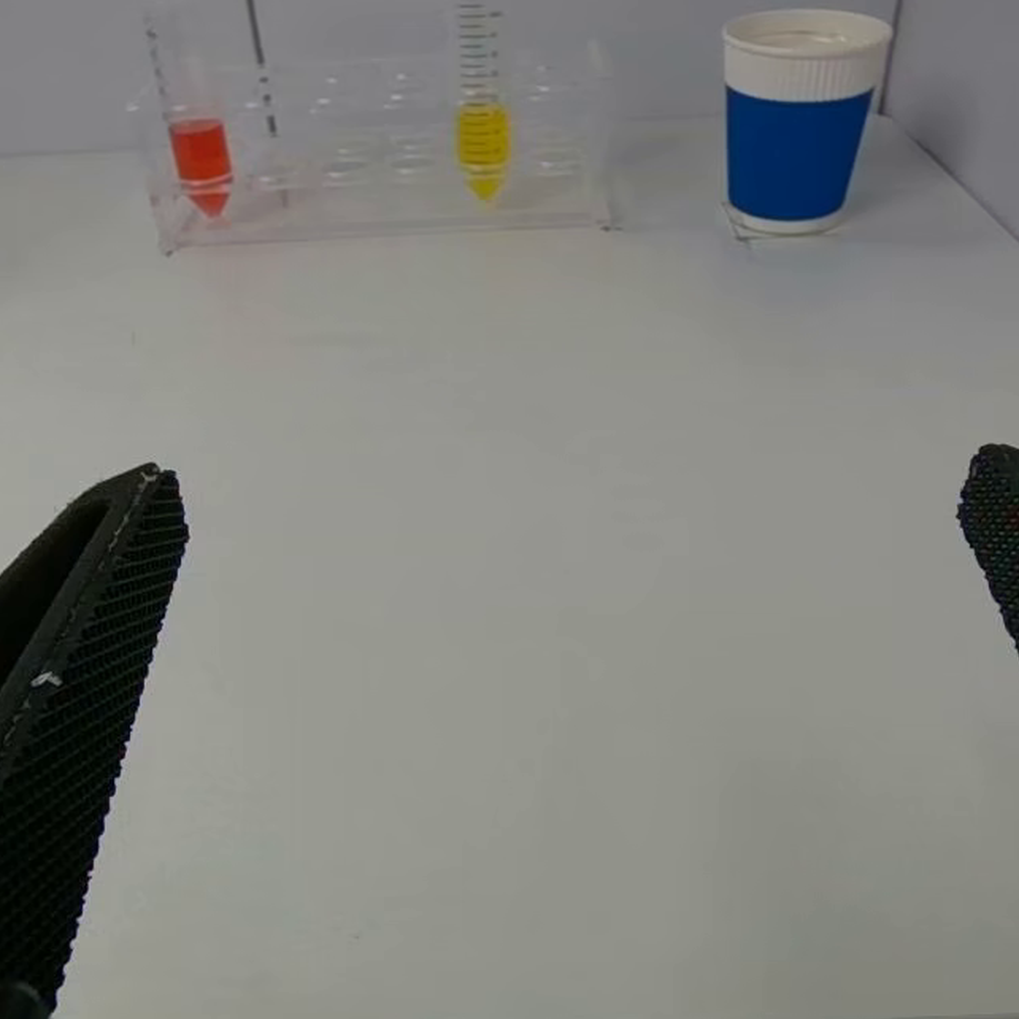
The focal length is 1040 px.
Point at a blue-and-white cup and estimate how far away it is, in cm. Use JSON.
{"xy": [807, 54], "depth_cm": 45.7}
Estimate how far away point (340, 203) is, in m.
0.541
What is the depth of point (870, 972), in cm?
22.3
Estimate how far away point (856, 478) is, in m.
0.363
